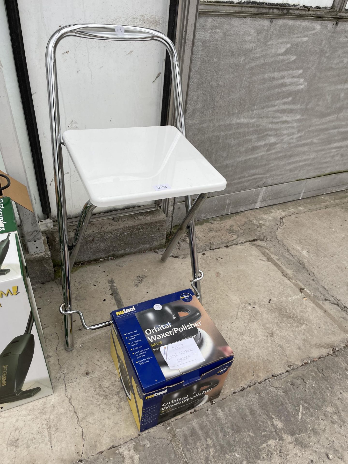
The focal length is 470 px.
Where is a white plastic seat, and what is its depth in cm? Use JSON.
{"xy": [139, 164], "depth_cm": 108.5}
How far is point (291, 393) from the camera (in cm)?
132.7
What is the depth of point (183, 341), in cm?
118.9
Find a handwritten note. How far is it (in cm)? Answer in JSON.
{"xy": [182, 354], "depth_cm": 116.0}
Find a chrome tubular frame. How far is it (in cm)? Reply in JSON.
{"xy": [60, 172], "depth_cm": 114.3}
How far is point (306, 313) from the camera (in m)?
1.581
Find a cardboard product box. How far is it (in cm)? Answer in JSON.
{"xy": [168, 357], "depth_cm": 114.8}
